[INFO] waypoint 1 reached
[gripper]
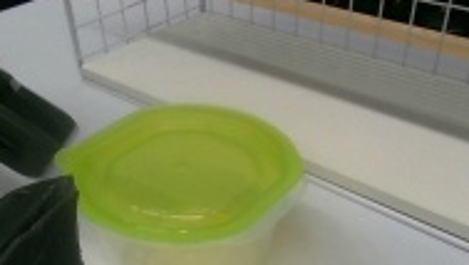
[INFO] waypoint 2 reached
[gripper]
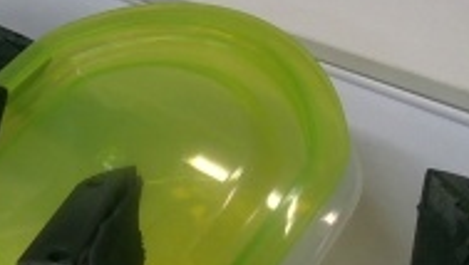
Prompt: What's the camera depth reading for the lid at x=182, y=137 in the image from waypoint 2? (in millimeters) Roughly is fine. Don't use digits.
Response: one hundred twenty-five millimetres

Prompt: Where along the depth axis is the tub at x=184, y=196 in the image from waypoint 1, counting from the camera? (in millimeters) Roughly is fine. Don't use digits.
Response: two hundred thirty-five millimetres

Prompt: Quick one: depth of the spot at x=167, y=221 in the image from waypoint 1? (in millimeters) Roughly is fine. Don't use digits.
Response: two hundred eighteen millimetres

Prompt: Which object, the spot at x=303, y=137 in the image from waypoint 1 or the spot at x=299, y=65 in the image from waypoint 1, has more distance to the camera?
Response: the spot at x=299, y=65 in the image from waypoint 1

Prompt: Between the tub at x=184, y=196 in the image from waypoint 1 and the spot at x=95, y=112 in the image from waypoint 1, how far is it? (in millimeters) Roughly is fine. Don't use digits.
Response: two hundred millimetres

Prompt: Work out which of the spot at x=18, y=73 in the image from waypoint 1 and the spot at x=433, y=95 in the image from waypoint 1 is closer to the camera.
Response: the spot at x=433, y=95 in the image from waypoint 1

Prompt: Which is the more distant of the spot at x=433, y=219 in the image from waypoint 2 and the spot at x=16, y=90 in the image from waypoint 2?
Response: the spot at x=16, y=90 in the image from waypoint 2

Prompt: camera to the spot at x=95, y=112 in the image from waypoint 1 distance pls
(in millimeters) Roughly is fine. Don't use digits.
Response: four hundred eleven millimetres

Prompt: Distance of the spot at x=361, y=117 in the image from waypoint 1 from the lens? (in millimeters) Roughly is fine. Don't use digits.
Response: three hundred sixty-eight millimetres

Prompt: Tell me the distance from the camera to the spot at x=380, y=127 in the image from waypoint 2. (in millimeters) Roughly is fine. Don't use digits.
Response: one hundred eighty-nine millimetres

